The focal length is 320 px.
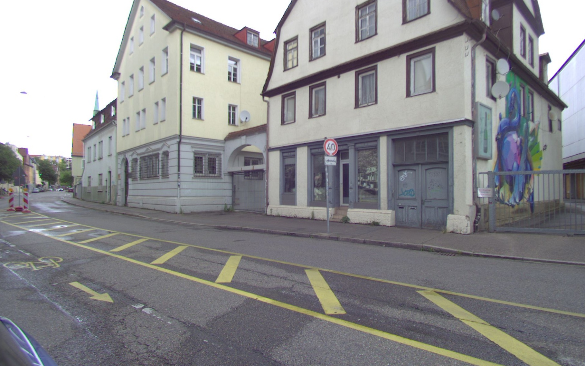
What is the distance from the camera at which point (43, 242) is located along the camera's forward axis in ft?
29.1

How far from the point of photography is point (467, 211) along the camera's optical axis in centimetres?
1059

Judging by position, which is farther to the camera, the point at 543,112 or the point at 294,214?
the point at 543,112

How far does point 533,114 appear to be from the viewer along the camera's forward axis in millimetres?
16679

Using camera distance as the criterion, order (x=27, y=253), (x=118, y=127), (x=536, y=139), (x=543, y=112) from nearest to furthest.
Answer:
(x=27, y=253) < (x=536, y=139) < (x=543, y=112) < (x=118, y=127)

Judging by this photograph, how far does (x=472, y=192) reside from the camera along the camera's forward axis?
35.6ft

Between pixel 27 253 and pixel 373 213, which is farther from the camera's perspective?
pixel 373 213

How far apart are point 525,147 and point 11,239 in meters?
20.3

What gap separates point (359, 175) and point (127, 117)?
19.9m

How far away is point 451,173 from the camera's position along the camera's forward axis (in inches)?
431

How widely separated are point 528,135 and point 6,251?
20.2 m

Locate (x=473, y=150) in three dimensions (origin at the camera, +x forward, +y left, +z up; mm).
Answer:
(10975, -6067, 1044)

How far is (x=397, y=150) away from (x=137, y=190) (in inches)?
746

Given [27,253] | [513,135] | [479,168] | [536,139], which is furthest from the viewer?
[536,139]

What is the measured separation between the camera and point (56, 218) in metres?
16.9

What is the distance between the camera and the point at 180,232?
1169 centimetres

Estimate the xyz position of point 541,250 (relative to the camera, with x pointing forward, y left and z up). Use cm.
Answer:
(811, -615, -161)

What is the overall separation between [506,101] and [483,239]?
707 cm

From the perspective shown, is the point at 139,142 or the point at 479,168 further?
the point at 139,142

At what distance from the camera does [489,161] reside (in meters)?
12.0

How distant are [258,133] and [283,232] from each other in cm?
838

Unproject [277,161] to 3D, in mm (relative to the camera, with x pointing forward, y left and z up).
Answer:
(17122, 800, 1103)

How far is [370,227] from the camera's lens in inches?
482
